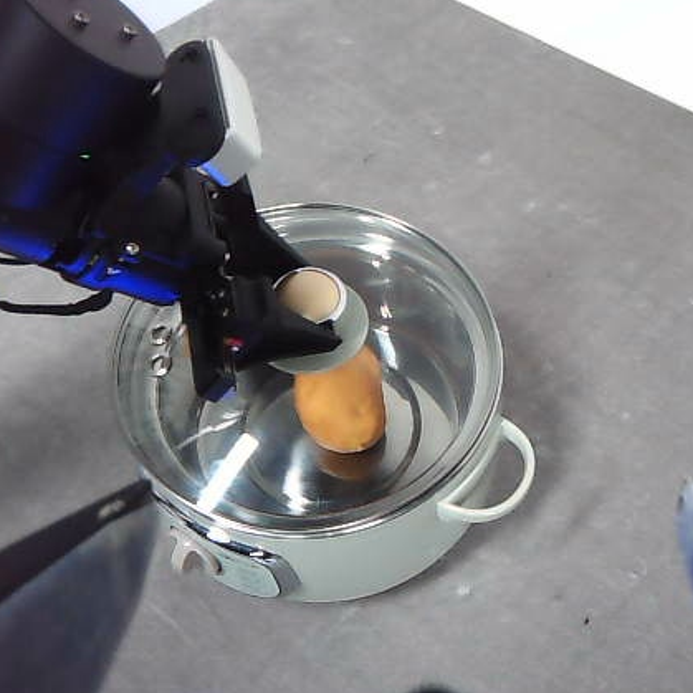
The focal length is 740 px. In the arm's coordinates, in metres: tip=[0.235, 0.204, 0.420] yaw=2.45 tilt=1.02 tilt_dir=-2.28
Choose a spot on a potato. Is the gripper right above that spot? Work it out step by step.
Potato: pixel (339, 404)
Where the gripper would land: below the picture
Error right in the picture ≈ -0.041 m
Error up in the picture ≈ 0.210 m
Picture right, in the arm's axes = (cos(yaw), sin(yaw)) = (cos(2.45), sin(2.45)) = (-0.770, 0.638)
Picture up, in the arm's axes = (-sin(yaw), cos(yaw)) = (-0.638, -0.770)
Move = error right × picture right + error up × picture up = -0.041 × (-0.770, 0.638) + 0.210 × (-0.638, -0.770) = (-0.102, -0.188) m
New position = tip + move = (0.235, 0.204) + (-0.102, -0.188) = (0.133, 0.016) m
Length of the move = √((-0.102)² + (-0.188)²) = 0.214 m
Lined up (within 0.02 m)? 0.214 ≥ 0.02, so no
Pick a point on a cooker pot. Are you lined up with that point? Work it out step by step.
Cooker pot: pixel (377, 531)
Where the gripper would land: below the picture
Error right in the picture ≈ -0.011 m
Error up in the picture ≈ 0.114 m
Picture right, in the arm's axes = (cos(yaw), sin(yaw)) = (cos(2.45), sin(2.45)) = (-0.770, 0.638)
Picture up, in the arm's axes = (-sin(yaw), cos(yaw)) = (-0.638, -0.770)
Move = error right × picture right + error up × picture up = -0.011 × (-0.770, 0.638) + 0.114 × (-0.638, -0.770) = (-0.064, -0.095) m
New position = tip + move = (0.235, 0.204) + (-0.064, -0.095) = (0.171, 0.109) m
Length of the move = √((-0.064)² + (-0.095)²) = 0.115 m
Lined up (within 0.02 m)? 0.115 ≥ 0.02, so no
